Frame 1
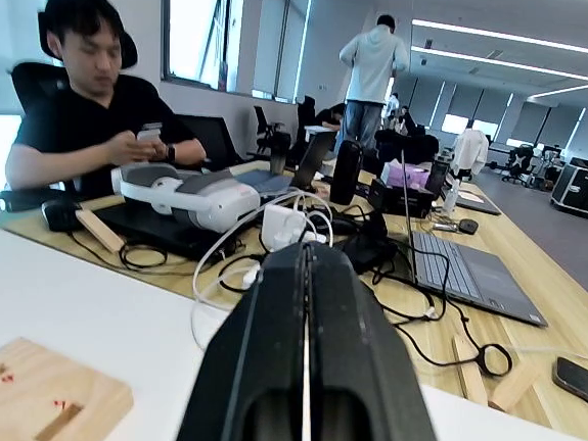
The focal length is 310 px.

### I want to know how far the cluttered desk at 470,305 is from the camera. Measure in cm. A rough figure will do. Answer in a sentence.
The camera is 58 cm from the cluttered desk at 470,305.

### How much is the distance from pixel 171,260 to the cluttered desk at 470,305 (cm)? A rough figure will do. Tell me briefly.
Approximately 57 cm.

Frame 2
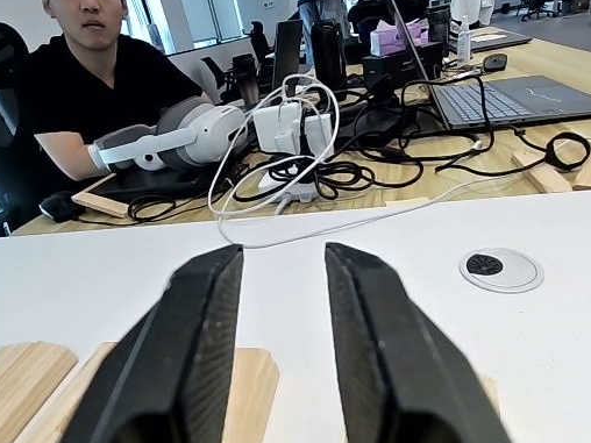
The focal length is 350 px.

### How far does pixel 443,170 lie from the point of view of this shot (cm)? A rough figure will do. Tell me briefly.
Around 50 cm.

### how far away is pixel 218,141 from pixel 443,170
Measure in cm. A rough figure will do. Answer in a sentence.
I get 36 cm.

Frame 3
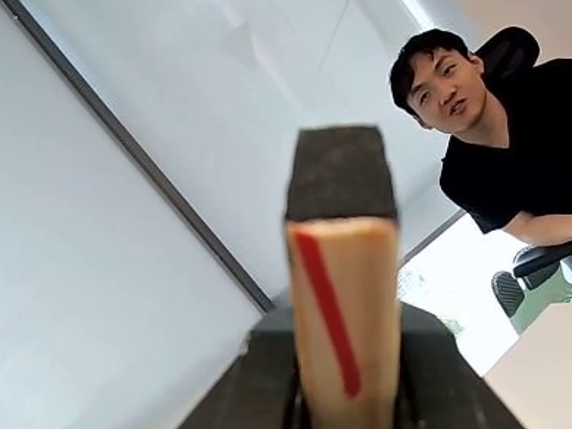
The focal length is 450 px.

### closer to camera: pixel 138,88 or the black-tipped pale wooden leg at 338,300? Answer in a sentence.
That's the black-tipped pale wooden leg at 338,300.

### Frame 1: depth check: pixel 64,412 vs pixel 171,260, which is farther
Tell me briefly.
Pixel 171,260.

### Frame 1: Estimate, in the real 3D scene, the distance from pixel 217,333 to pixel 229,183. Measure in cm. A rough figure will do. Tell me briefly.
Best guess: 60 cm.

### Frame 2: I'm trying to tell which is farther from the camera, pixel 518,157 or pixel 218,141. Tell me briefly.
Probably pixel 218,141.

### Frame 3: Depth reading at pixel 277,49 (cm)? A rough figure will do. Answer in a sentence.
I'd say 165 cm.

